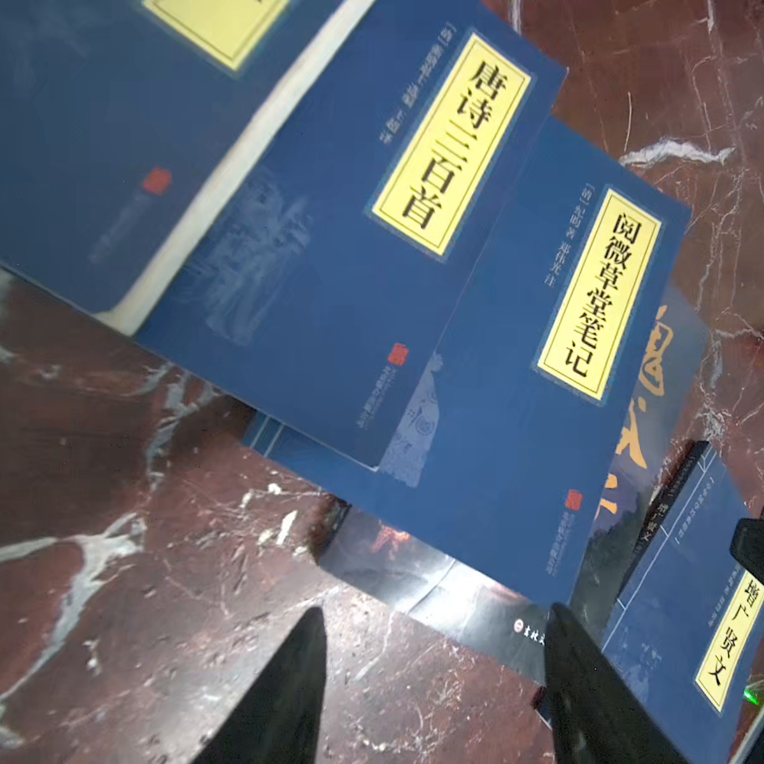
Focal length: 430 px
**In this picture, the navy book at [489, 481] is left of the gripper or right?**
right

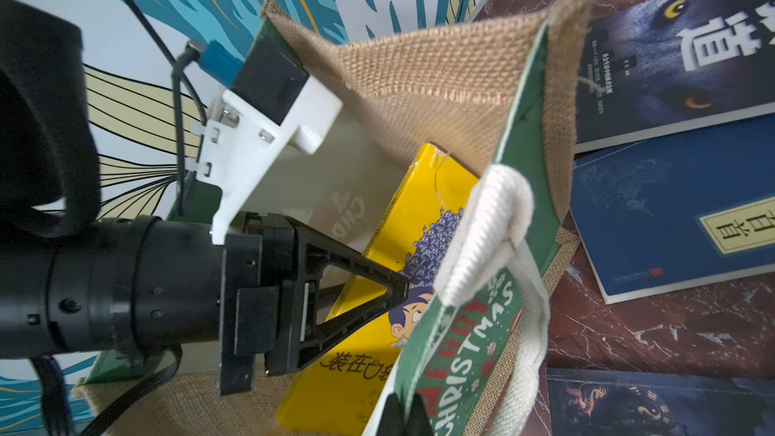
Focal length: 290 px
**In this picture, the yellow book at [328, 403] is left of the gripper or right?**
left

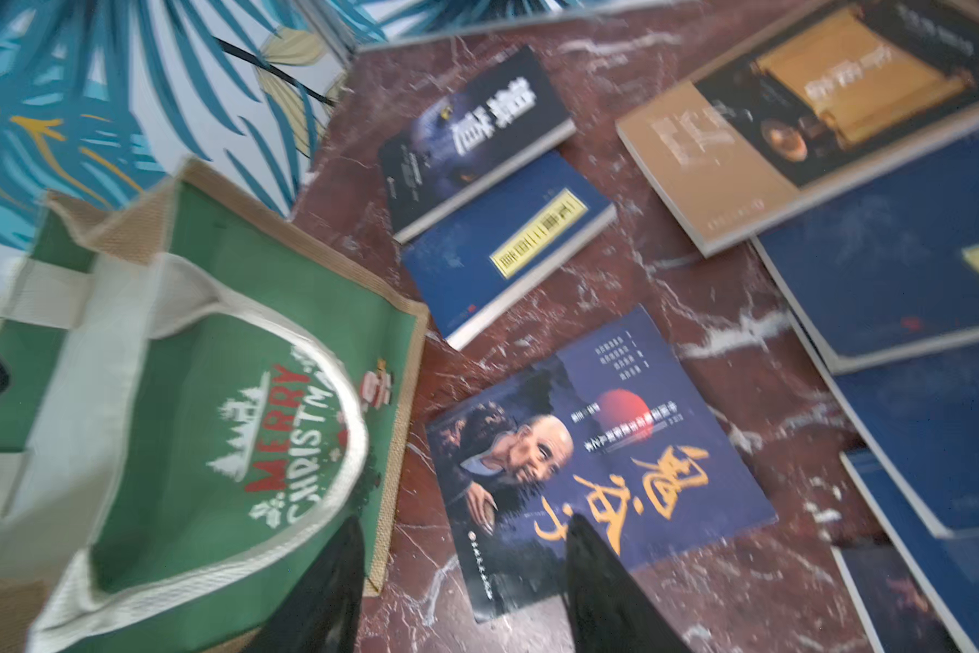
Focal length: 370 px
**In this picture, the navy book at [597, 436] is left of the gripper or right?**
right

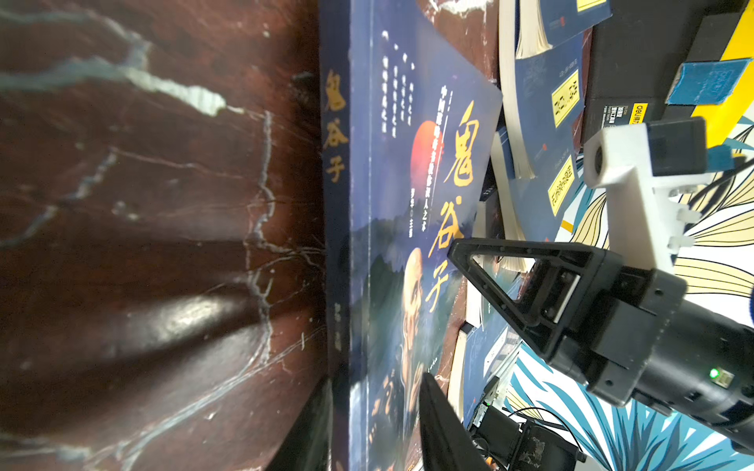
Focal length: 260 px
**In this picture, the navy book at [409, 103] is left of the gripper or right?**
right

